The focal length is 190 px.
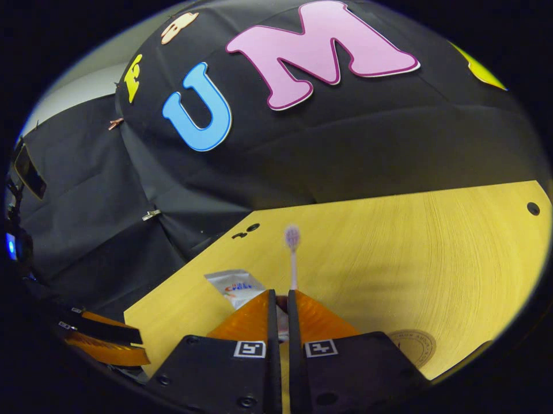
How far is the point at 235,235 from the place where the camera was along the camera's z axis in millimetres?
659

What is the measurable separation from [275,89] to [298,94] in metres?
0.058

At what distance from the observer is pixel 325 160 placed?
43.2cm

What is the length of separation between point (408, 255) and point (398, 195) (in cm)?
22.6

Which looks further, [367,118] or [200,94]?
[200,94]

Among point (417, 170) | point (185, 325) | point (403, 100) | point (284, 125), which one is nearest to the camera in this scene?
point (403, 100)

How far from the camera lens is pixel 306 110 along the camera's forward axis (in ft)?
1.176

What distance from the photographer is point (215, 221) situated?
2.783ft

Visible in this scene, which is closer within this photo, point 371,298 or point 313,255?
point 371,298

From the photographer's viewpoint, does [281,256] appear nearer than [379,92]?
No

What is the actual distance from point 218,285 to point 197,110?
579 mm

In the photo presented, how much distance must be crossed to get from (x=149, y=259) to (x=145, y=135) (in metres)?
0.761

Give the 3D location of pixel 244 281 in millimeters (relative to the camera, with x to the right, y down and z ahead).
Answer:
(-28, 75, 150)

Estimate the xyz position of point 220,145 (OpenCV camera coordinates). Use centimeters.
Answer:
(-17.6, -22.4, 54.5)

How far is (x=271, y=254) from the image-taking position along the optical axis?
423 mm

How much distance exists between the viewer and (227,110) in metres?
0.438

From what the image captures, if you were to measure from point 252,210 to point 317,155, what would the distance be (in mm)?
408

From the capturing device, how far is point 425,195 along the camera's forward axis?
0.329 metres

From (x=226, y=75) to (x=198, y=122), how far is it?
211 millimetres

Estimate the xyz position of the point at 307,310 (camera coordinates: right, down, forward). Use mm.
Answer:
(20, 76, 101)

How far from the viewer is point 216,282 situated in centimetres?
15.3

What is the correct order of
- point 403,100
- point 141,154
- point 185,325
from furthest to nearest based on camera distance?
1. point 141,154
2. point 185,325
3. point 403,100

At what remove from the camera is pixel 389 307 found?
0.532 ft
